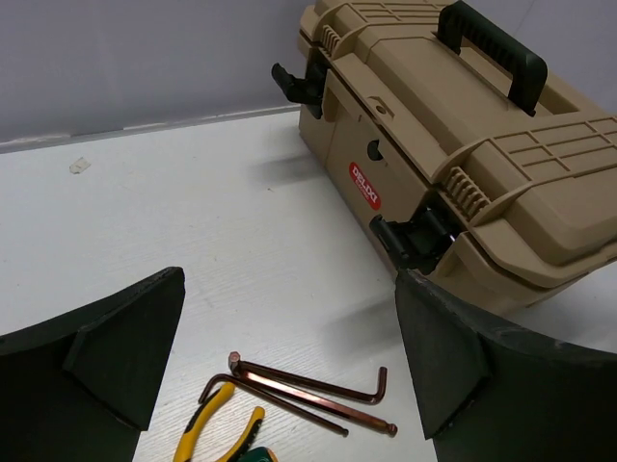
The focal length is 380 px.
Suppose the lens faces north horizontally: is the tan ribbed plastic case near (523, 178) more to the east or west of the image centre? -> east
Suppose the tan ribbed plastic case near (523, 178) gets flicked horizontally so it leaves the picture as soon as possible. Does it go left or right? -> right
